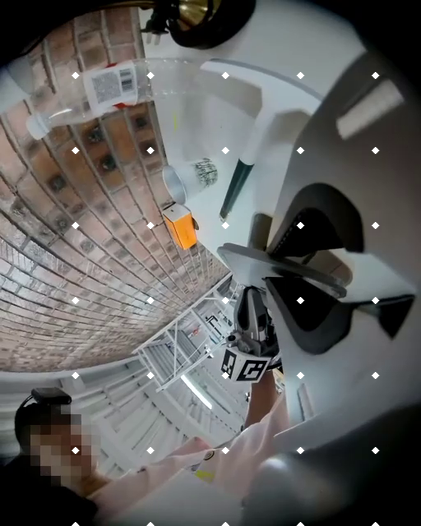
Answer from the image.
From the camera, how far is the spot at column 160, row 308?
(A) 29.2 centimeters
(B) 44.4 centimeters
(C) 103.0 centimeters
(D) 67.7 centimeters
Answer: C
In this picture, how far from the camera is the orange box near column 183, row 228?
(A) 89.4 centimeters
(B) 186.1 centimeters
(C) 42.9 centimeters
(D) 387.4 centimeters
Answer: C
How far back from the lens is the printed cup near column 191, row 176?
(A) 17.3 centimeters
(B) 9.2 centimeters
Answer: A
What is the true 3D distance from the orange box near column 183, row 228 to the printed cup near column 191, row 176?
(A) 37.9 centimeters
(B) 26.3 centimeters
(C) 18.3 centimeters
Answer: B
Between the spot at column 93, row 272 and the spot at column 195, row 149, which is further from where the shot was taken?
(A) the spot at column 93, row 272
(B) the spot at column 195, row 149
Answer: A
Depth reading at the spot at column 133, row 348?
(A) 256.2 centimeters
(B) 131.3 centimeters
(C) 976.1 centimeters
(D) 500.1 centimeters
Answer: B
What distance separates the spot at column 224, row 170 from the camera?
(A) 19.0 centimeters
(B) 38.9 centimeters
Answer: A
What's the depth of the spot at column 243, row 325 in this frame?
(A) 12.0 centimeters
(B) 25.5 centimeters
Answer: B
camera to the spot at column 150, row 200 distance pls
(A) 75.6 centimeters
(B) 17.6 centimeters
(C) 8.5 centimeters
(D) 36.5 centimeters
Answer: D
